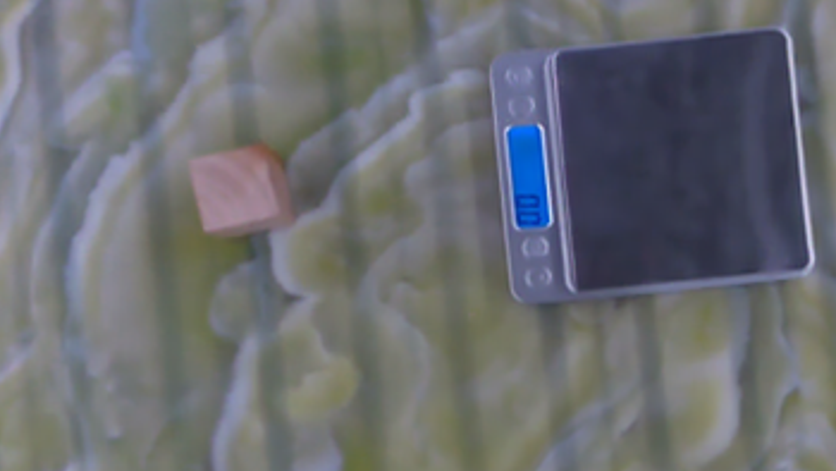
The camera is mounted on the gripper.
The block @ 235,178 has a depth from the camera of 43 centimetres.
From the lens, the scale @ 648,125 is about 45 centimetres away.
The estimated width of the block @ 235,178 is 3 centimetres.
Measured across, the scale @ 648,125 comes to 13 centimetres.
